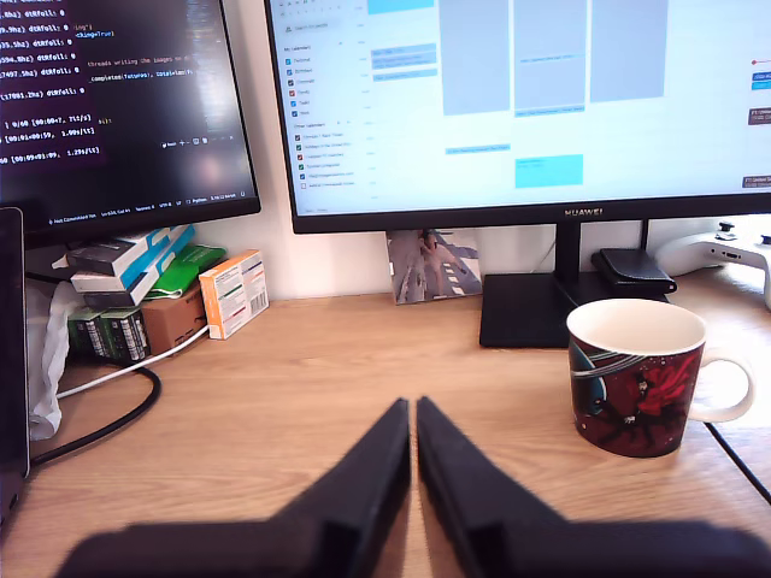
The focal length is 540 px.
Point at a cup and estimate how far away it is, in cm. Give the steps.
Pixel: (628, 406)
Endpoints: (656, 301), (668, 452)
Size in pixels = sqrt((668 - 656)^2 + (452 - 301)^2) = 151 px
Actual size: about 10.2 cm
Depth = focal length * actual size / size in pixels = 540 * 10.2 / 151 = 36.5 cm
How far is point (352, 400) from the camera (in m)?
0.45
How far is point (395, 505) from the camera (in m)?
0.10
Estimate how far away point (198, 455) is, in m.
0.40
